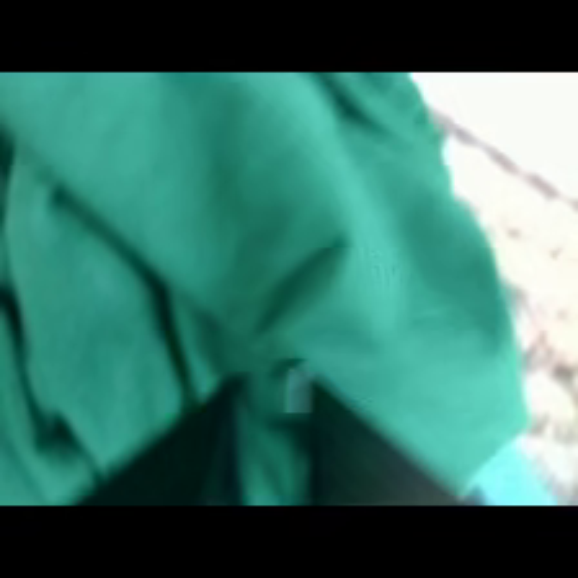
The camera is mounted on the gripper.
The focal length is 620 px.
Q1. Is pixel column 254, row 166 at less than 3.4 in from the camera? Answer yes or no.
A1. no

Q2. Is pixel column 251, row 96 at less than 3.7 in from the camera? Answer yes or no.
A2. no

Q3. Is pixel column 169, row 403 at less than 5 in from the camera? Answer yes or no.
A3. no

Q4. Is pixel column 202, row 279 at less than 20 in from the camera? Answer yes or no.
A4. yes

Q5. Is pixel column 507, row 96 at less than 20 in from the camera? Answer yes or no.
A5. yes

Q6. Is pixel column 225, row 171 at less than 10 in from the camera? Answer yes or no.
A6. yes

Q7. Pixel column 125, row 122 closer than 4 in to the lens? Answer yes or no.
A7. no

